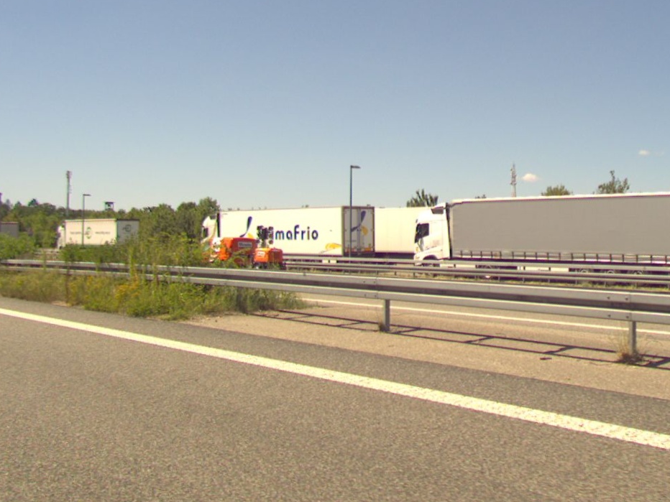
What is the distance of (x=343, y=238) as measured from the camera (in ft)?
142

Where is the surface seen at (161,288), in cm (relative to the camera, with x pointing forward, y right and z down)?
(1419, -319, 68)

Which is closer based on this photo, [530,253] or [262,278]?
[262,278]

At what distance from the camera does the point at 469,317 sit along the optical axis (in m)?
13.2

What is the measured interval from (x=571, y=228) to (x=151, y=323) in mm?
23861

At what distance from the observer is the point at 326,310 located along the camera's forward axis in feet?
46.6

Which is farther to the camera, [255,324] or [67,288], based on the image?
[67,288]

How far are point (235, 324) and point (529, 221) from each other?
79.1 ft

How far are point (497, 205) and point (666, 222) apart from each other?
882 cm

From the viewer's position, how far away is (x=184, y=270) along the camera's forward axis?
47.8 ft

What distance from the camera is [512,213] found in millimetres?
34115

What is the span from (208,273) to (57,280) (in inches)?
236

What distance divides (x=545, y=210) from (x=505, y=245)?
288 centimetres

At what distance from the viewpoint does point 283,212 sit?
4792 centimetres

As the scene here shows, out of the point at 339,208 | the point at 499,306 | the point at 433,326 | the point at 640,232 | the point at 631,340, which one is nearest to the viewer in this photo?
the point at 499,306

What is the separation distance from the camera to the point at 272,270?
1515 centimetres

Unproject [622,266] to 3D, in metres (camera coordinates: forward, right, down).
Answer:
(26.86, 11.26, 0.64)

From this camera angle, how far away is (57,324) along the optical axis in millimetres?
12450

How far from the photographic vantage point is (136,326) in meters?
12.0

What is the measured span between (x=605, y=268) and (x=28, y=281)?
66.1 ft

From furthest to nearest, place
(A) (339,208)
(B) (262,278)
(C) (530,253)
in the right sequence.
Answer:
1. (A) (339,208)
2. (C) (530,253)
3. (B) (262,278)

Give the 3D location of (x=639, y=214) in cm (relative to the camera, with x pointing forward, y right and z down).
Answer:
(2916, 1303, -151)
